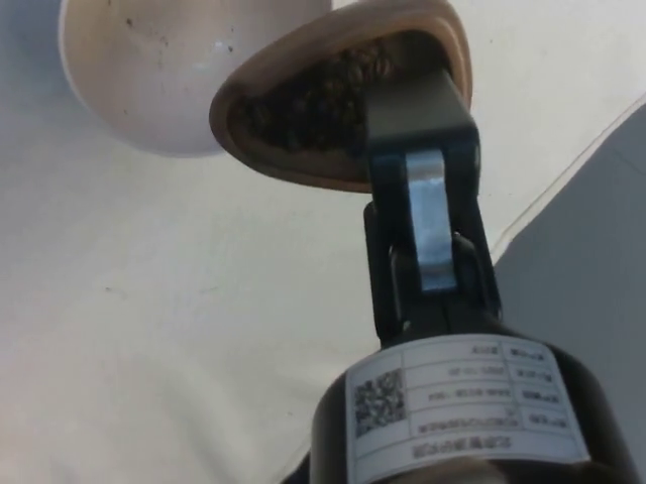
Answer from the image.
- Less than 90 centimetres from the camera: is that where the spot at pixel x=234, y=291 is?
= Yes
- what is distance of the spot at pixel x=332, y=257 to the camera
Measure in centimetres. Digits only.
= 50.0
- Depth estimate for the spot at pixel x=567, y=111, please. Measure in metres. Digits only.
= 0.498
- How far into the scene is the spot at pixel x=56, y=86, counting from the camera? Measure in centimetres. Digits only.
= 30.6
